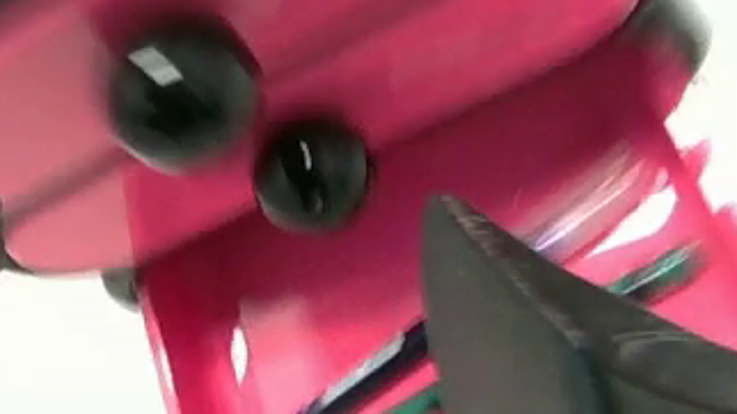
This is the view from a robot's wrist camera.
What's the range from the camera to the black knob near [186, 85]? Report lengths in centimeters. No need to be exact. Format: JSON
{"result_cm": 17}

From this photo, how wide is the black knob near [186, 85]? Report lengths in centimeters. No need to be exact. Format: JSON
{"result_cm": 3}

